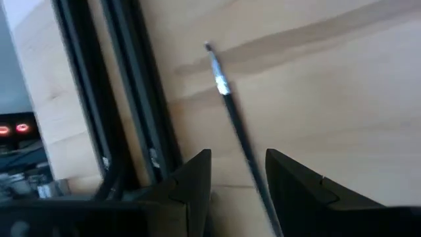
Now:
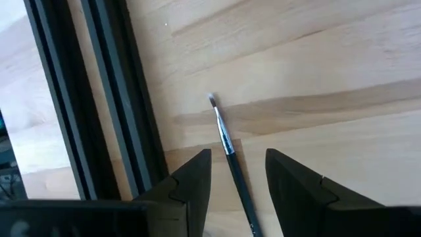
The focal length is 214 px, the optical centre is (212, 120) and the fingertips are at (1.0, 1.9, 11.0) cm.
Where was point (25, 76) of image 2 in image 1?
[48, 51]
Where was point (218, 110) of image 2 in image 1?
[214, 56]
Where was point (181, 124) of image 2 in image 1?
[181, 74]
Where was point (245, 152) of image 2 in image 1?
[240, 91]
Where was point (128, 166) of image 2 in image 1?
[137, 123]
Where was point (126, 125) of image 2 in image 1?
[135, 85]
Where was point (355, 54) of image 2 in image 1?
out of view
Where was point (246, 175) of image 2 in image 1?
[241, 114]
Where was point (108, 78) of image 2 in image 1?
[118, 39]
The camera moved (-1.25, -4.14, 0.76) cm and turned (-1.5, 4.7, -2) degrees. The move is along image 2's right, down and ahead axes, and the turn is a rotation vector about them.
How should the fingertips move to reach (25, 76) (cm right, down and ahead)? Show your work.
Match in image 1: (48, 51)
Lens distortion: small
Without the rotation = (48, 51) rotated by (1.5, -4.7, 2) degrees = (19, 33)
Disparity in y = 33 - 76 = -43 px
Pixels from centre = 33 - 120 = -87 px
Depth = (focal length * move down - pixels from centre * move ahead) / disparity = (214 * (-4.14) - (-87) * 0.76) / (-43) = (-885.96 - (-66.12)) / (-43) = -819.84 / (-43) = 19.1 cm
Right of the camera ~ -16.9 cm
Down from the camera ~ -4.0 cm
From the fingertips = (right, down, depth) - fingertips = (-16.9, -4.0, 19.1) - (1.0, 1.9, 11.0) = (-17.9, -5.9, 8.1) cm
Between the fingers? no
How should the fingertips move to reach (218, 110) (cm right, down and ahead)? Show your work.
Match in image 1: (214, 56)
Lens distortion: small
Without the rotation = (214, 56) rotated by (1.5, -4.7, 2) degrees = (199, 49)
Disparity in y = 49 - 110 = -61 px
Pixels from centre = 49 - 120 = -71 px
Depth = (focal length * move down - pixels from centre * move ahead) / disparity = (214 * (-4.14) - (-71) * 0.76) / (-61) = (-885.96 - (-53.96)) / (-61) = -832 / (-61) = 13.6 cm
Right of the camera = (x - centre x) * depth / focal length = (218 - 212) * 13.6 / 214 = 0.4 cm
Down from the camera = (y - centre y) * depth / focal length = (110 - 120) * 13.6 / 214 = -0.6 cm
From the fingertips = (right, down, depth) - fingertips = (0.4, -0.6, 13.6) - (1.0, 1.9, 11.0) = (-0.6, -2.5, 2.6) cm
Between the fingers? no
